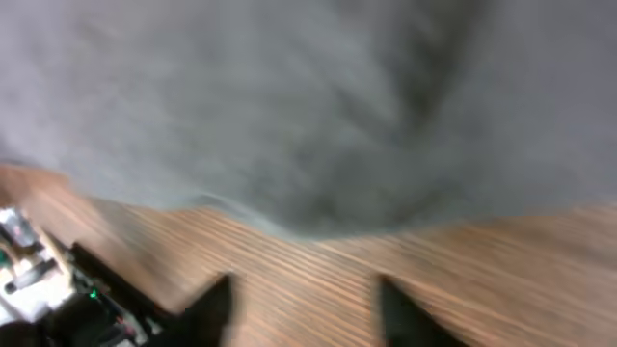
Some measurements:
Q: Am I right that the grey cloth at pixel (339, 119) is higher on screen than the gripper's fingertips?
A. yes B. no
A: A
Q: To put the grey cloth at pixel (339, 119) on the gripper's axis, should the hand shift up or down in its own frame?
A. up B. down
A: A
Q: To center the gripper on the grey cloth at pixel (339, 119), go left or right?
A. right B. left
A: A
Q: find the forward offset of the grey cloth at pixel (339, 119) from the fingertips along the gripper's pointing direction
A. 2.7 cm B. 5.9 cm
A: A
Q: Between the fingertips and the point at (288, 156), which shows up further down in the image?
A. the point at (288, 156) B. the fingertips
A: B
